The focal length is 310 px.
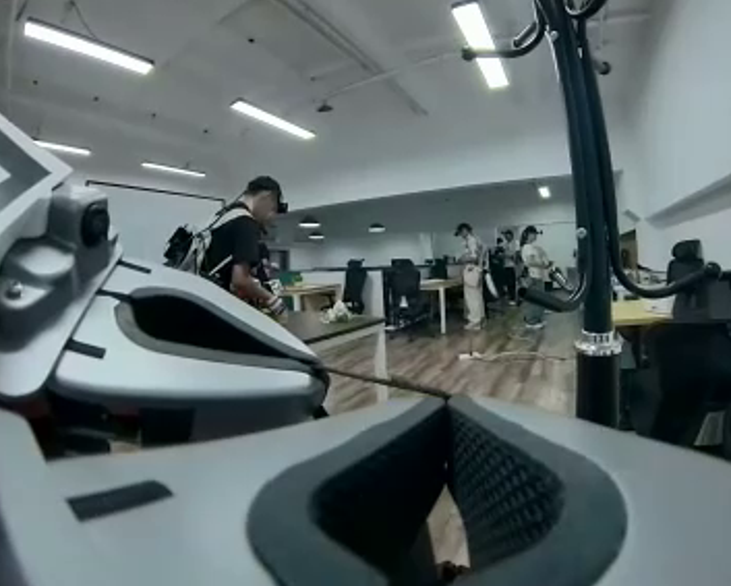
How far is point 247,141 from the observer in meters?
5.567

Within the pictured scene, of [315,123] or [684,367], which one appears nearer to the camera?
[684,367]

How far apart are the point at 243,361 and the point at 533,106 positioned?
171.06 inches

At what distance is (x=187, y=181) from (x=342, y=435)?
273.77 inches

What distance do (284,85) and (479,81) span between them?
8.594 feet

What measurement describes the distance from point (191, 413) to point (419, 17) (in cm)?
340.5

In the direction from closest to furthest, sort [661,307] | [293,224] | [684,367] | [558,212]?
[684,367] < [661,307] < [558,212] < [293,224]

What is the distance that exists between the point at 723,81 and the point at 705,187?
2.304 ft

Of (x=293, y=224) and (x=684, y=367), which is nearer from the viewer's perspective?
(x=684, y=367)

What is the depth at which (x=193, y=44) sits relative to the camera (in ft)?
9.468

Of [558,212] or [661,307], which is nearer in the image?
[661,307]

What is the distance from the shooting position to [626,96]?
223.4 cm

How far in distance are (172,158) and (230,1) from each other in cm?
419.5

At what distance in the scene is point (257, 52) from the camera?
3094mm

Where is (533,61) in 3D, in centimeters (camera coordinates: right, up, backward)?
(155.2, 230.9, -226.3)

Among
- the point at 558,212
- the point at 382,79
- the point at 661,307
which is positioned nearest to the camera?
the point at 661,307

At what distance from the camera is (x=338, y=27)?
2.497m

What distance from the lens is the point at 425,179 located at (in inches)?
163.59

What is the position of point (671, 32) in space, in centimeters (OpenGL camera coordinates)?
(193.0, 173.0, -96.6)

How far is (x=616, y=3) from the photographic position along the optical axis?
1.204 meters

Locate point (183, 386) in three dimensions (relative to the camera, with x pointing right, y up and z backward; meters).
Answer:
(-0.062, -0.032, -0.104)

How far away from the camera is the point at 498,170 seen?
11.742 ft

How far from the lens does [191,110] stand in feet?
14.742
